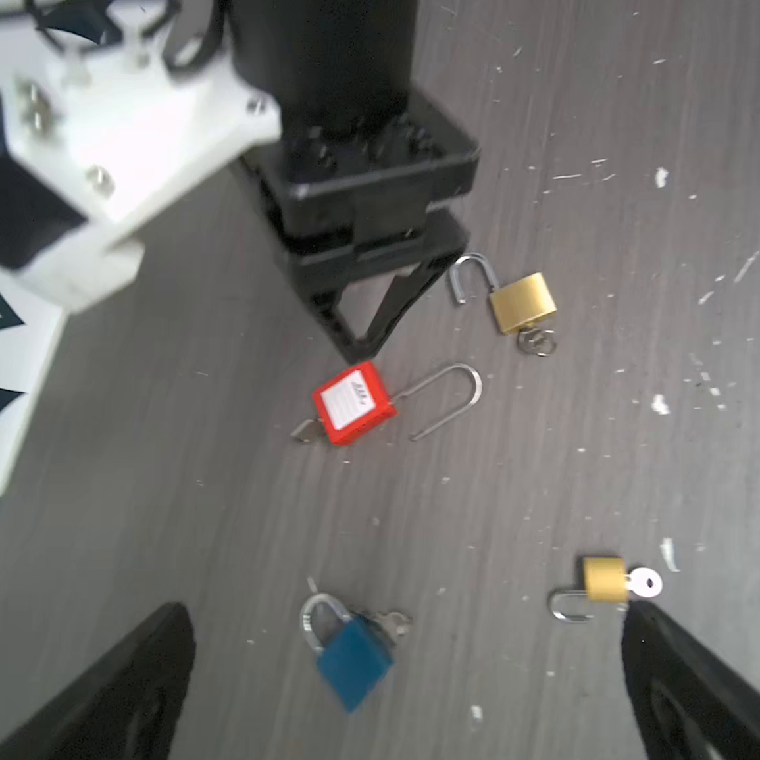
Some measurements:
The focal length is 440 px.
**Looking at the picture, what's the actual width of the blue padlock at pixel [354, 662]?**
around 41 millimetres

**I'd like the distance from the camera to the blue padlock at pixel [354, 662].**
around 265 millimetres

